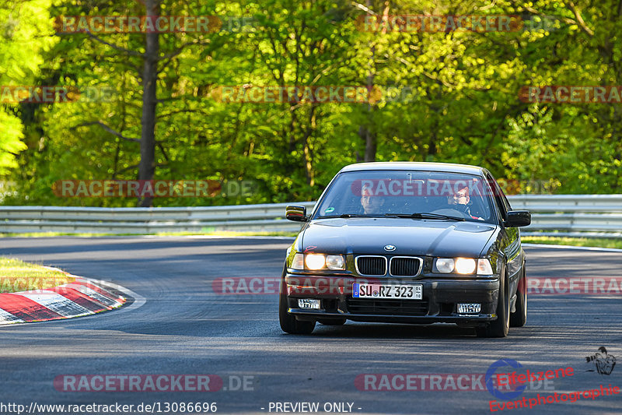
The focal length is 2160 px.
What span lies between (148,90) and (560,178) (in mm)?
23167

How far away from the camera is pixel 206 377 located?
46.0ft

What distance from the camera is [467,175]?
20.8 meters

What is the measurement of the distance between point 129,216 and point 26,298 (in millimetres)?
36419

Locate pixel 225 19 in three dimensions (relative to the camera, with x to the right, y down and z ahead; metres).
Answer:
(-2.99, -6.51, 75.19)

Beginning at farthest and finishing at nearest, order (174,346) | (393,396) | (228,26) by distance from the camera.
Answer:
(228,26) → (174,346) → (393,396)

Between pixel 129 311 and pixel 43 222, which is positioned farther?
pixel 43 222

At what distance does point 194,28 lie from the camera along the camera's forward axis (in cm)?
7575

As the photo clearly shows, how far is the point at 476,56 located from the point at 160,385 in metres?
56.0

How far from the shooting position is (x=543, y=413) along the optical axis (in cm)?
1203

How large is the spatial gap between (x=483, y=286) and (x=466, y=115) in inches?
2096

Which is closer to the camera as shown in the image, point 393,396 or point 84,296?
point 393,396

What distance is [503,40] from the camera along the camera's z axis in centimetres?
6906

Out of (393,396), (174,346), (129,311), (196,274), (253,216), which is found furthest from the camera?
(253,216)

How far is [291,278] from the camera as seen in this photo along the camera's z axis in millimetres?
18094

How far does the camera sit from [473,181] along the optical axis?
20.6 m

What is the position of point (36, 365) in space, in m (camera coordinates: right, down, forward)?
(-1.88, 1.08, 14.86)

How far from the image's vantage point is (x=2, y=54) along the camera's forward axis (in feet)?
186

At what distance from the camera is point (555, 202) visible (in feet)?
155

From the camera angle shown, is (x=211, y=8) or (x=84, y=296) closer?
(x=84, y=296)

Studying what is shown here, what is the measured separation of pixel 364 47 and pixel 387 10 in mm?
1415

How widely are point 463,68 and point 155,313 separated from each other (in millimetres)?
46933

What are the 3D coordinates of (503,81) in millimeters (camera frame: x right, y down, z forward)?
(6049, -3959, 68000)
